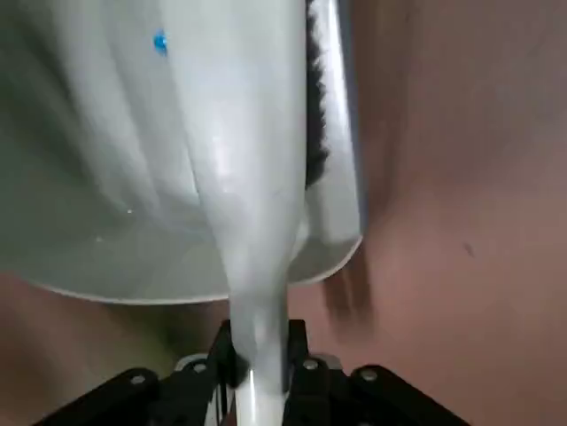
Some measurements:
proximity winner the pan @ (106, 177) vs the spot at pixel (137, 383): The spot at pixel (137, 383).
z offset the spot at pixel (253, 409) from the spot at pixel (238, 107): 30mm.
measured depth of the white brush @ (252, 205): 114mm.
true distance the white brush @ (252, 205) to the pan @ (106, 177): 110mm.
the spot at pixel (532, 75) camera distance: 139mm.
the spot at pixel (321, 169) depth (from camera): 169mm.
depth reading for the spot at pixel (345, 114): 154mm.
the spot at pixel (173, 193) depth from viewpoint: 183mm.
